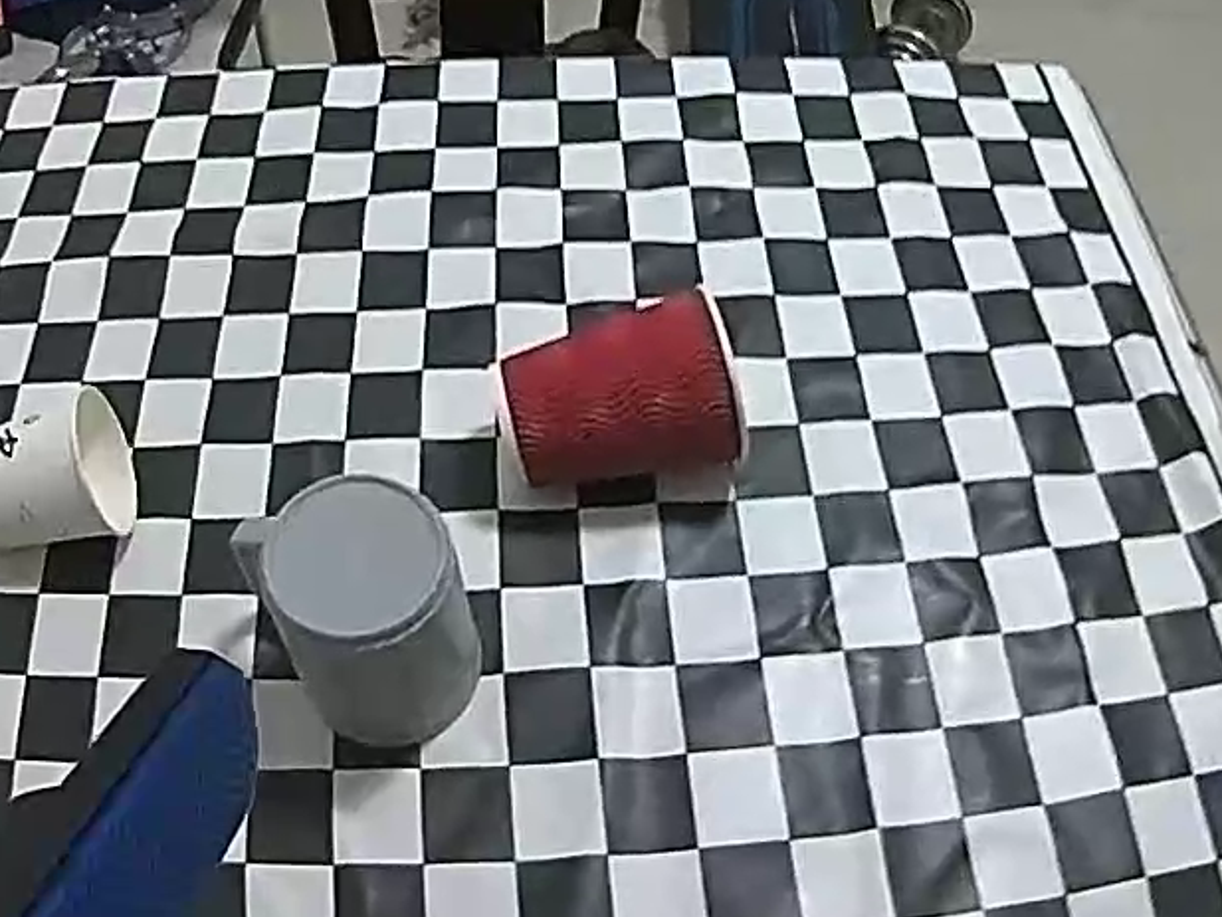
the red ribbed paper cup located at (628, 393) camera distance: 52.8 cm
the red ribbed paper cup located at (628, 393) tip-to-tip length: 10.4 cm
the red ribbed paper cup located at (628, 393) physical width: 7.1 cm
